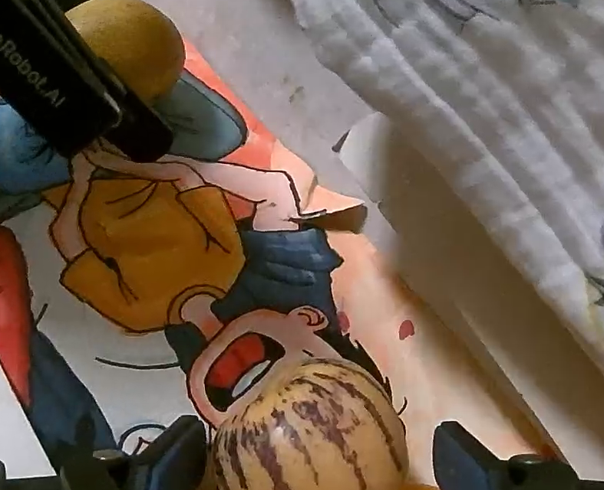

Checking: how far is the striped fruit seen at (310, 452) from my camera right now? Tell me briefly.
5 inches, roughly.
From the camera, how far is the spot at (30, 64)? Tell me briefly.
Depth: 5 inches.
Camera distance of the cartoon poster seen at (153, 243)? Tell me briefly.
Roughly 8 inches from the viewpoint.
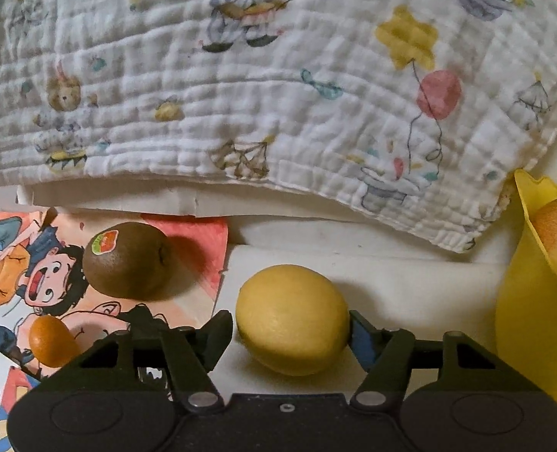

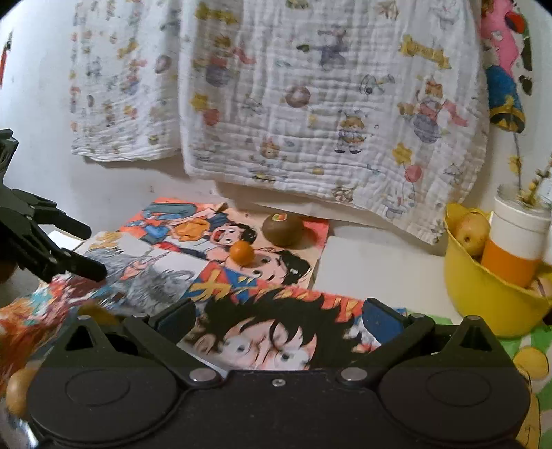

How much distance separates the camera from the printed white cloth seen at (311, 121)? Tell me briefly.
Estimated at 13 inches.
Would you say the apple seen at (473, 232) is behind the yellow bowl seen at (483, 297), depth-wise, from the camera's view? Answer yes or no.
yes
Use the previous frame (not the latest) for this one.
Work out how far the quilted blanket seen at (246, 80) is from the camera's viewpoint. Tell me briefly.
Estimated at 5 inches.
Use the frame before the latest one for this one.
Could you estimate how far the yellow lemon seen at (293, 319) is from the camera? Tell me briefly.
Roughly 5 inches.
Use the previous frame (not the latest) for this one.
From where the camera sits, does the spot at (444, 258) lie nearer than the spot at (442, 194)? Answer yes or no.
no
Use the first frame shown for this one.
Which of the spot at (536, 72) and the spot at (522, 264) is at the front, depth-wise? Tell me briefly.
The spot at (536, 72).
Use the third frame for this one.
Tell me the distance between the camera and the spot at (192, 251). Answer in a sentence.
Its depth is about 15 inches.
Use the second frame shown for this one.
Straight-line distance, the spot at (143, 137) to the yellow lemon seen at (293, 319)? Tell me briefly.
Straight line: 5 inches.
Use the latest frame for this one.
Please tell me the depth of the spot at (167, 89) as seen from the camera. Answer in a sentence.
The depth is 15 inches.
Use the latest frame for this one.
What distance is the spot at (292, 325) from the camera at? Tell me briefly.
Maybe 10 inches.
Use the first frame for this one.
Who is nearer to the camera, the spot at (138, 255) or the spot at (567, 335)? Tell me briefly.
The spot at (567, 335), by the look of it.
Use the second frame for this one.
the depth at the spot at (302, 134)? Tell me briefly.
Somewhere near 5 inches.
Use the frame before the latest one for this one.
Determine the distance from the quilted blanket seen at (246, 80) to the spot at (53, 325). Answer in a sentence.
My estimate is 7 inches.
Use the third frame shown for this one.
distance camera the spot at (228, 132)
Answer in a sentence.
It's roughly 14 inches from the lens.
